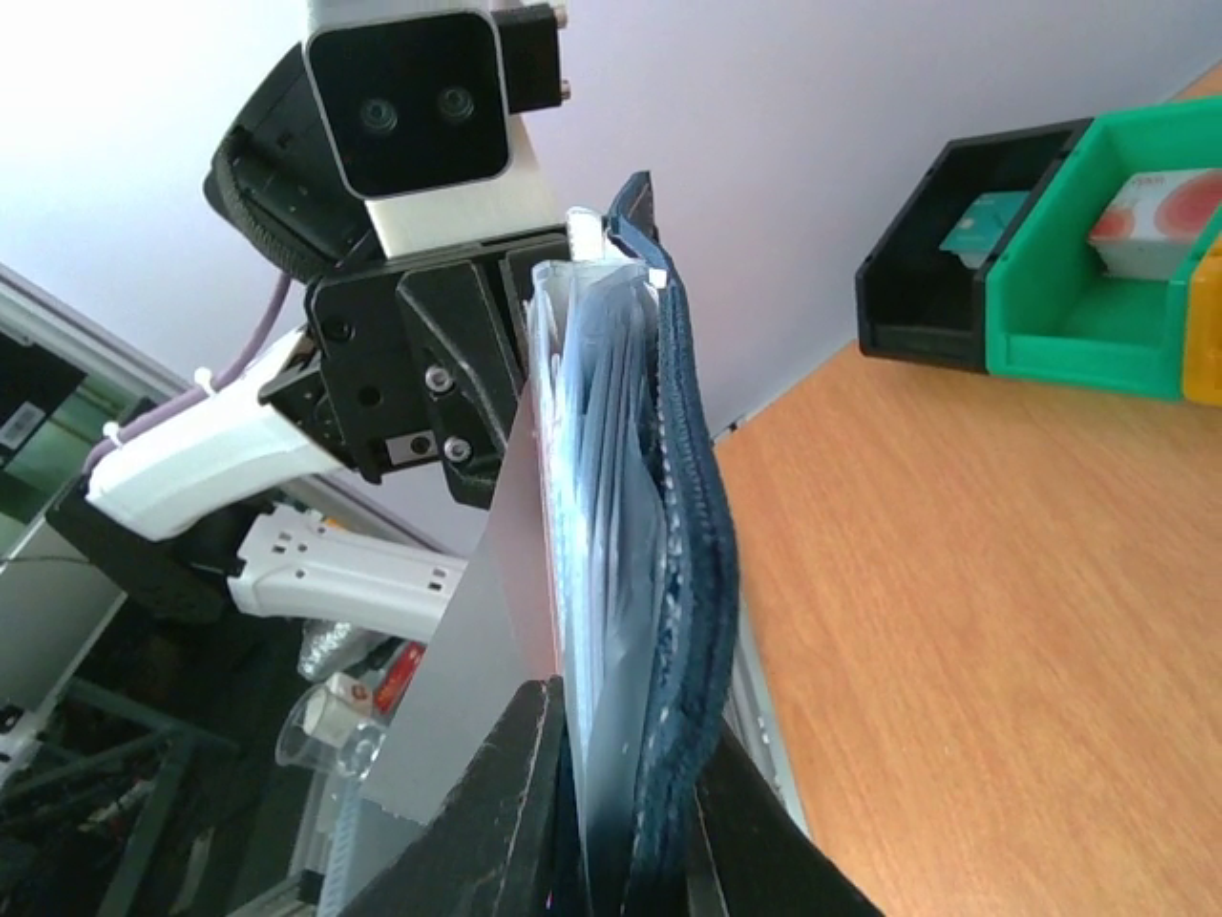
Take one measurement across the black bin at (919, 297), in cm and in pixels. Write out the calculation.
True span ≈ 18.5 cm
Edge pixels: (904, 360), (1000, 135)
Apparent span = √((1000 - 904)² + (360 - 135)²) = 245 px
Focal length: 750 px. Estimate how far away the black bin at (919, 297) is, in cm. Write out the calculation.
Depth = focal length × true span / apparent span = 750 × 18.5 / 245 = 56.6 cm
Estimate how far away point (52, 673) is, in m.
0.877
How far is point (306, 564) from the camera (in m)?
0.479
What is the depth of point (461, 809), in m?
0.061
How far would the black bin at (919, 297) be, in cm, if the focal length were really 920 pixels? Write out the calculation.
Depth = focal length × true span / apparent span = 920 × 18.5 / 245 = 69.5 cm
